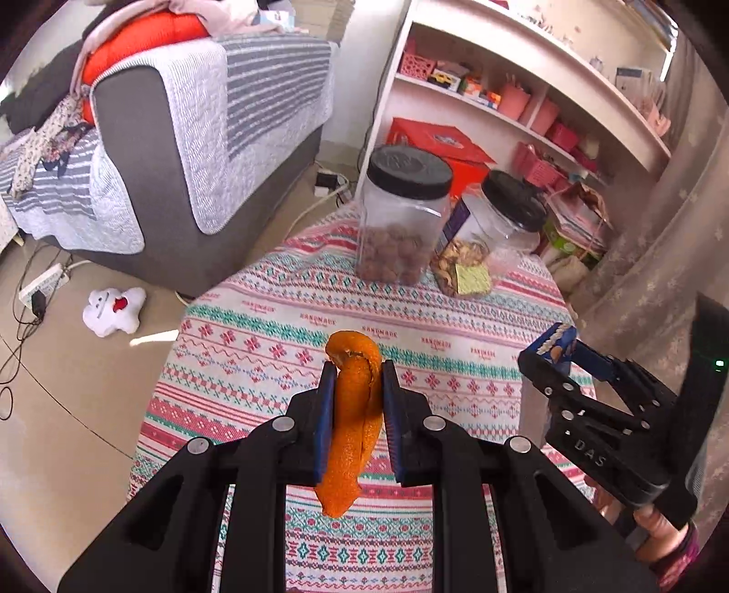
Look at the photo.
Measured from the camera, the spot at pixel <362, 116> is 93 centimetres away.
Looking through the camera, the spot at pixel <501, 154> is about 97 centimetres away.
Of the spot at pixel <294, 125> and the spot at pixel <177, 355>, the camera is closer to the spot at pixel <177, 355>.
